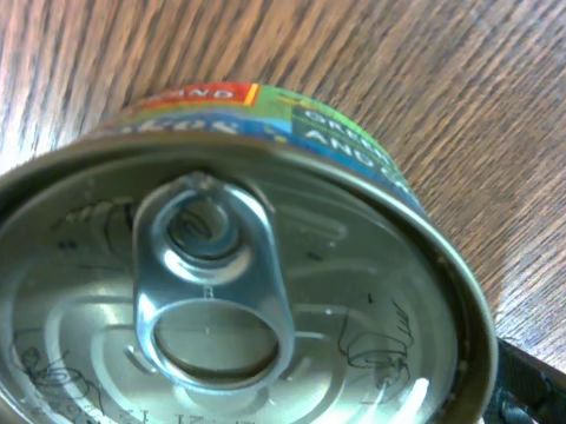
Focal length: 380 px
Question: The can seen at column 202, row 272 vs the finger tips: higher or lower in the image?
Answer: Higher.

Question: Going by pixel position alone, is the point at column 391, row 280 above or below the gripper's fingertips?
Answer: Above.

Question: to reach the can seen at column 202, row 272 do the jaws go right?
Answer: No.

